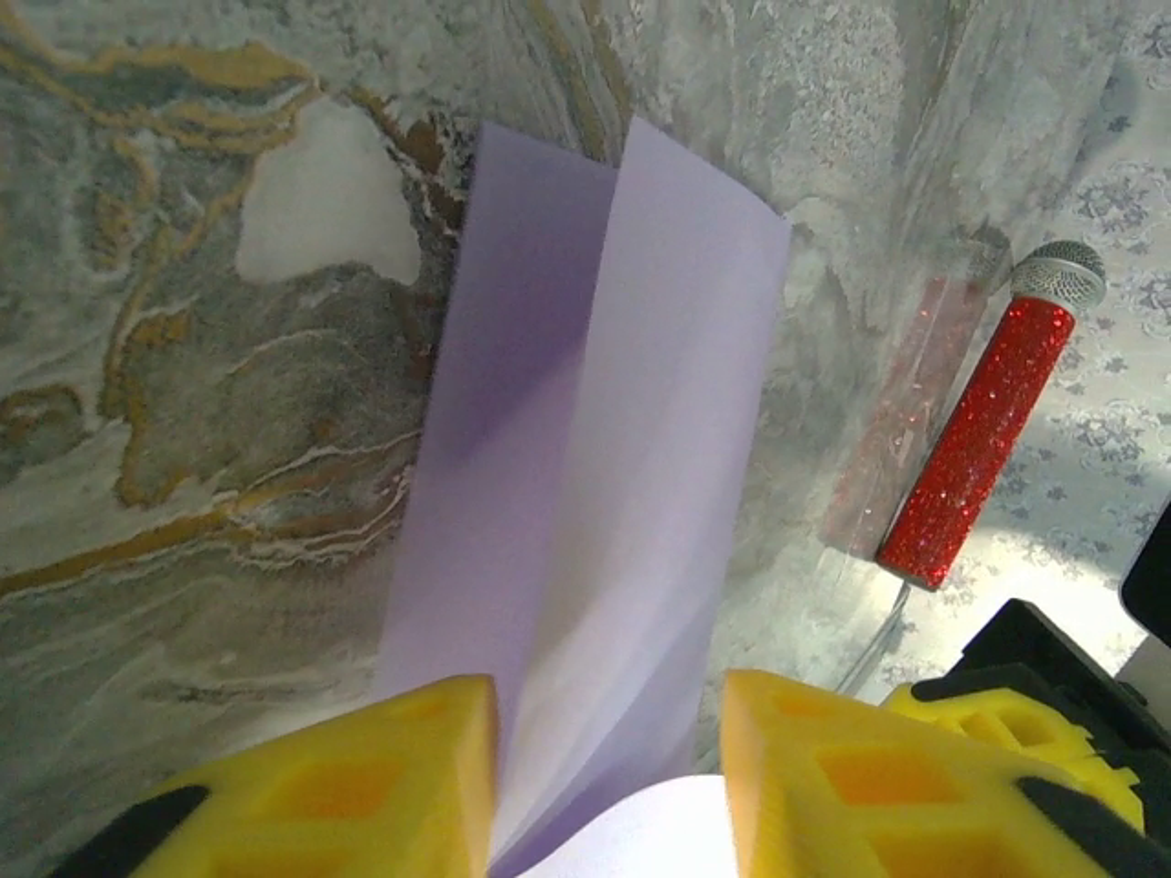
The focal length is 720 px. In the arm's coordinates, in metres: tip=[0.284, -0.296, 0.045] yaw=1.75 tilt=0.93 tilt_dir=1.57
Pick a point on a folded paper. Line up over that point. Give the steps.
Folded paper: pixel (586, 421)
Spot straight below the gripper: (445, 605)
Offset right in the image ≈ 0.028 m
Offset up in the image ≈ 0.021 m
Image right, in the arm's axes = (cos(yaw), sin(yaw)) = (cos(1.75), sin(1.75)) = (-0.178, 0.984)
Image up, in the arm's axes = (-sin(yaw), cos(yaw)) = (-0.984, -0.178)
Move = offset right · image right + offset up · image up = 0.028 · (-0.178, 0.984) + 0.021 · (-0.984, -0.178) = (-0.026, 0.024) m
Target = tip + move = (0.284, -0.296) + (-0.026, 0.024) = (0.258, -0.272) m
Distance to move = √((-0.026)² + 0.024²) = 0.035 m
Lined up before the move (within 0.02 m)? 0.035 ≥ 0.02, so no
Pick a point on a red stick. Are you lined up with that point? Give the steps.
Red stick: pixel (970, 441)
Spot straight below the gripper: (445, 605)
Offset right in the image ≈ 0.368 m
Offset up in the image ≈ -0.157 m, ignoring height (the point only appears above the landing spot because of the viewpoint)
Image right, in the arm's axes = (cos(yaw), sin(yaw)) = (cos(1.75), sin(1.75)) = (-0.178, 0.984)
Image up, in the arm's axes = (-sin(yaw), cos(yaw)) = (-0.984, -0.178)
Move = offset right · image right + offset up · image up = 0.368 · (-0.178, 0.984) + (-0.157) · (-0.984, -0.178) = (0.089, 0.390) m
Target = tip + move = (0.284, -0.296) + (0.089, 0.390) = (0.373, 0.094) m
Distance to move = √(0.089² + 0.390²) = 0.400 m
Lined up (within 0.02 m)? 0.400 ≥ 0.02, so no
